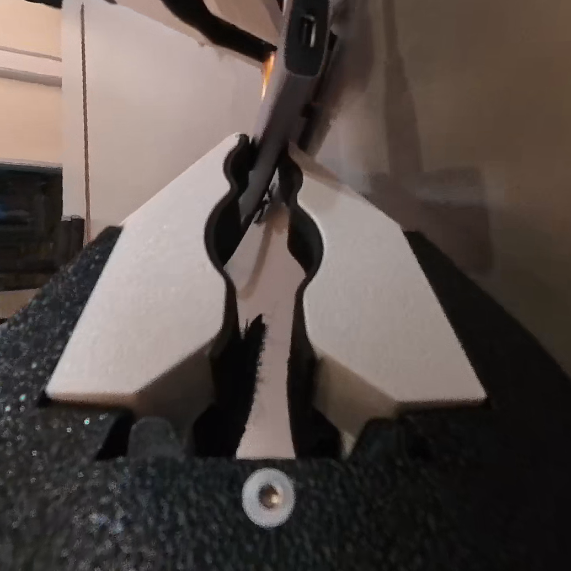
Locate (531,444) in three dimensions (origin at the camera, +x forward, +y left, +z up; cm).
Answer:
(6.6, -3.2, -1.9)

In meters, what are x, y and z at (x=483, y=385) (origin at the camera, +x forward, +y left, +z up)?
(0.072, -0.029, -0.013)

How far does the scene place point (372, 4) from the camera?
0.133m

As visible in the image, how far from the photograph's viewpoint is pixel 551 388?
7.2 cm

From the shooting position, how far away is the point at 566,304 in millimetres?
102

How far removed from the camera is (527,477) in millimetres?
63

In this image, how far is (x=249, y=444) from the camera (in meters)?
0.217

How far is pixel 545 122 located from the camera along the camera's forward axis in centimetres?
9.9

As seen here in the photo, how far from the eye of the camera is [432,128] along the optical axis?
0.122 metres

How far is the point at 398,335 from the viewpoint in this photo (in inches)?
3.04

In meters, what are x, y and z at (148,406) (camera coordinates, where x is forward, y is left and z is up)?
(0.068, 0.020, -0.016)

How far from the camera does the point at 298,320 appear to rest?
0.270ft
